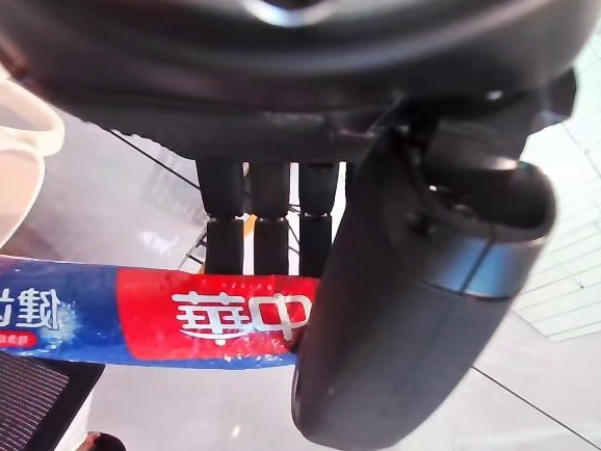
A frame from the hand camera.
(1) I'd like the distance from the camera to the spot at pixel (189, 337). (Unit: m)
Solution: 0.087 m
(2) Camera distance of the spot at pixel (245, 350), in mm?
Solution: 92 mm
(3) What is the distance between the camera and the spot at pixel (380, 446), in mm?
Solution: 73 mm
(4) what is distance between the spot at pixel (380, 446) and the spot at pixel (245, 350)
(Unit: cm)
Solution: 4.4 cm
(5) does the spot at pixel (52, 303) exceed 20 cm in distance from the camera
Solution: no
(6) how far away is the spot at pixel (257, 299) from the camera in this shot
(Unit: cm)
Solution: 10.0 cm
